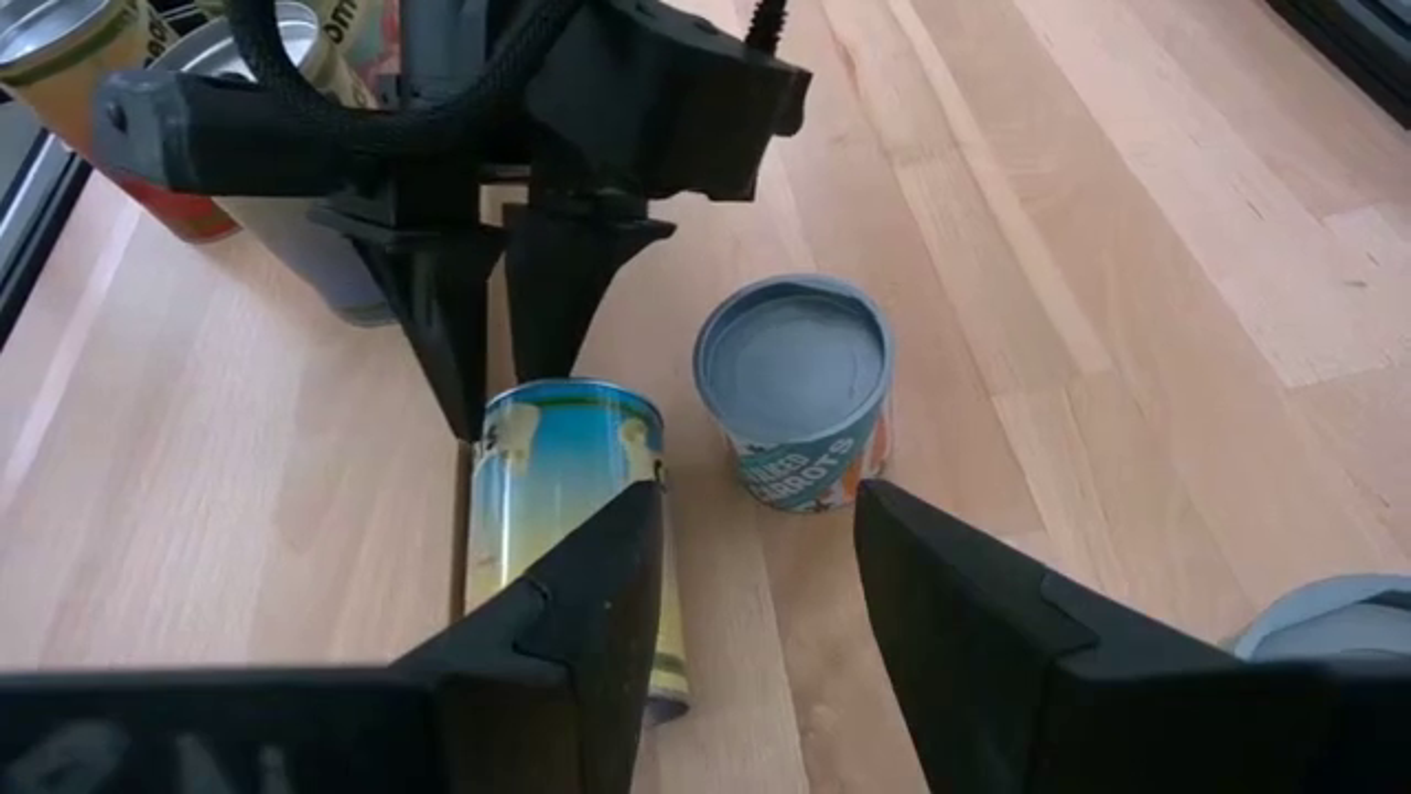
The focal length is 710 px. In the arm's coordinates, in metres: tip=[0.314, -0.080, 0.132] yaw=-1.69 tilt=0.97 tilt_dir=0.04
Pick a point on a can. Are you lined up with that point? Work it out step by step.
Can: at (796, 360)
Going straight down, the gripper lands at: (842, 703)
Offset right in the image ≈ 0.000 m
Offset up in the image ≈ 0.096 m
Image right, in the arm's axes = (cos(yaw), sin(yaw)) = (cos(-1.69), sin(-1.69)) = (-0.119, -0.993)
Image up, in the arm's axes = (-sin(yaw), cos(yaw)) = (0.993, -0.119)
Move = offset right · image right + offset up · image up = 0.000 · (-0.119, -0.993) + 0.096 · (0.993, -0.119) = (0.095, -0.011) m
Goal = tip + move = (0.314, -0.080) + (0.095, -0.011) = (0.409, -0.091) m
Length of the move = √(0.095² + (-0.011)²) = 0.096 m
Lined up (within 0.02 m)? 0.096 ≥ 0.02, so no
